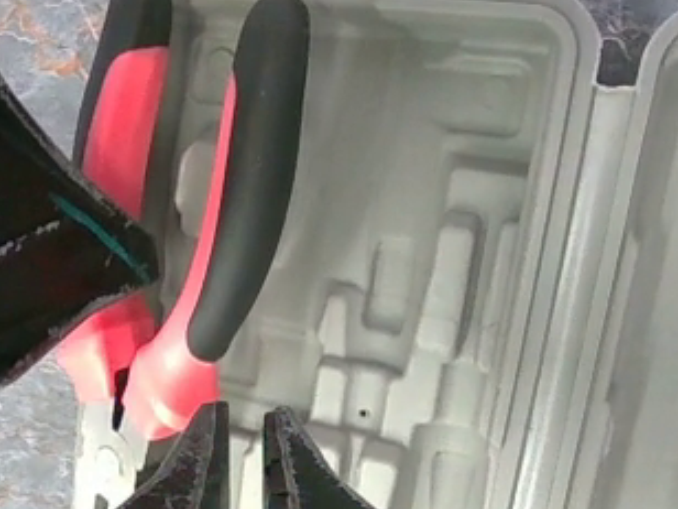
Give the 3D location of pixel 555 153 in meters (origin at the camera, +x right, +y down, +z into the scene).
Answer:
(0.052, -0.024, 0.217)

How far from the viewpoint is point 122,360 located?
213mm

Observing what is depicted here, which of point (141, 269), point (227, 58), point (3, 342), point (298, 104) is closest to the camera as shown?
point (3, 342)

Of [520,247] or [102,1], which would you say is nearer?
[520,247]

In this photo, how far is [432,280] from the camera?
21.8cm

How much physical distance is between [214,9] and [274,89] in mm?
65

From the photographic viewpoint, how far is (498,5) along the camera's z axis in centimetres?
21.8

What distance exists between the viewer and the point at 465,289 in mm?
218

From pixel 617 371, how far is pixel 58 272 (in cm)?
13.7

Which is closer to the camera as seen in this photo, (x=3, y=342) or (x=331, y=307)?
(x=3, y=342)

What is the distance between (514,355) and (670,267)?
1.65 inches

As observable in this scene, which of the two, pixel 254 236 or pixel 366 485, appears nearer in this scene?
pixel 254 236

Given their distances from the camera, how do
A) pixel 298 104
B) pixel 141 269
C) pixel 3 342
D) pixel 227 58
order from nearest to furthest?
pixel 3 342 < pixel 298 104 < pixel 141 269 < pixel 227 58

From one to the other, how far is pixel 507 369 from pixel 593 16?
86 mm

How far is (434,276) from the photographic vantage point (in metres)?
0.218

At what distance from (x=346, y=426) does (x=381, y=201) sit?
0.191ft

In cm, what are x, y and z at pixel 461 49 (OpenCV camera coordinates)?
(2.9, -4.9, 21.9)

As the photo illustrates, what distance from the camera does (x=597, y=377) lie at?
0.721ft

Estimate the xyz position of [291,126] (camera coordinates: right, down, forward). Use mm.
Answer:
(-11, -27, 188)

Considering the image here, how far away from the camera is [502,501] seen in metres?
0.227

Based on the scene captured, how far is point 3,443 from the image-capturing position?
28.2cm

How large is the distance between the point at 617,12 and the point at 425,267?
0.074 meters

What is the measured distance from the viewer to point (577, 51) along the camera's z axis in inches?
8.46
